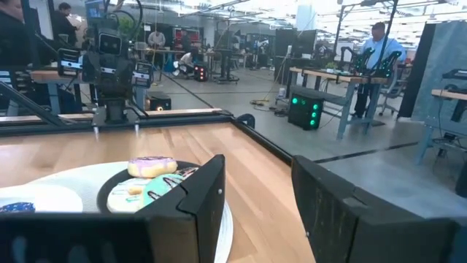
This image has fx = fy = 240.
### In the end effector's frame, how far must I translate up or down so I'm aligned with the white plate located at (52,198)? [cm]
Down 16.0 cm

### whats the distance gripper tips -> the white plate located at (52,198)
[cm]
About 37.5 cm

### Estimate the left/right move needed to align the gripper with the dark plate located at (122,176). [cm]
Left 20.1 cm

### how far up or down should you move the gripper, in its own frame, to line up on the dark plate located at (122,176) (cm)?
Down 16.0 cm

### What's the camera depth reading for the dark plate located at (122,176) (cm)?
About 40.5 cm

